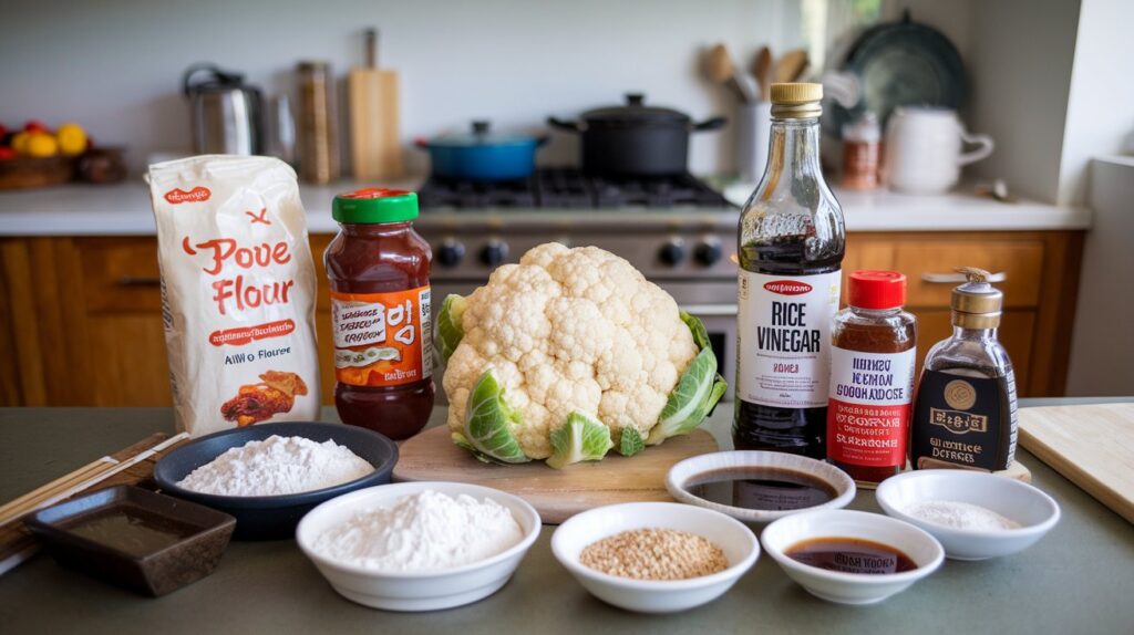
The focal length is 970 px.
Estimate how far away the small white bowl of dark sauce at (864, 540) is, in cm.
78.2
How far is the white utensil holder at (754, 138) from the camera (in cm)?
277.5
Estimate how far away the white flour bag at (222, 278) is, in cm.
108.0
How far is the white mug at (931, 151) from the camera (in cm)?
259.6
